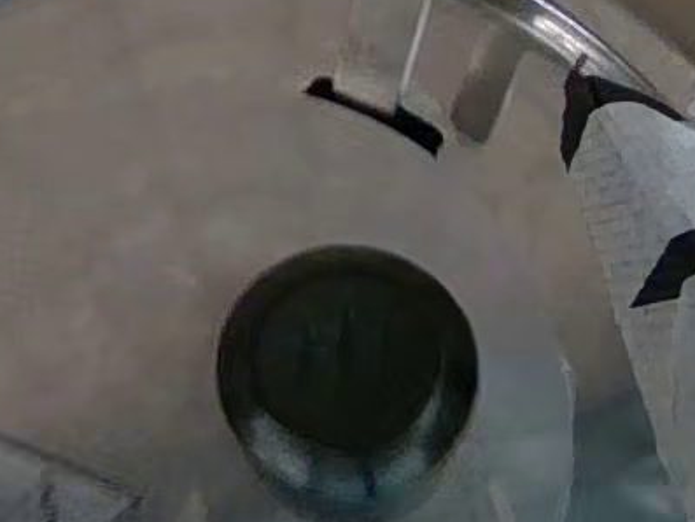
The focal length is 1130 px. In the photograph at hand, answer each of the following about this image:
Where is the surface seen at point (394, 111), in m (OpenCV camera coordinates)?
(0.009, -0.031, 0.239)

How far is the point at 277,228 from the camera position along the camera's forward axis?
0.230 metres

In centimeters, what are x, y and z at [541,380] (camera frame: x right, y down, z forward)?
(3.5, 2.2, 22.4)

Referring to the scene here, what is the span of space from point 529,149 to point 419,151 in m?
0.022

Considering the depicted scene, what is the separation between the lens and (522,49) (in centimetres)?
24.2

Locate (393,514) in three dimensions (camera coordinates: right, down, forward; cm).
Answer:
(0.7, 4.5, 21.1)

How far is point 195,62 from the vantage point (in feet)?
0.790

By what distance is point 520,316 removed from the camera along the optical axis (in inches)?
8.95

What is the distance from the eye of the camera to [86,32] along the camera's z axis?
0.799 ft

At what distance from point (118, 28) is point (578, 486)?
0.434ft

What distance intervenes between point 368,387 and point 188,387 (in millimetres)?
38

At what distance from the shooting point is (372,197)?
233 millimetres

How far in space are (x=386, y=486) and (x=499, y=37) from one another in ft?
0.319

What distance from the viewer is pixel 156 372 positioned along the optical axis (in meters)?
0.221

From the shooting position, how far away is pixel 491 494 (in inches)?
8.54

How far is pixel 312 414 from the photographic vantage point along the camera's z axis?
0.202 m

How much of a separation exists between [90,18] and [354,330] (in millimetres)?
96

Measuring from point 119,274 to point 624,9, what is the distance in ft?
0.383
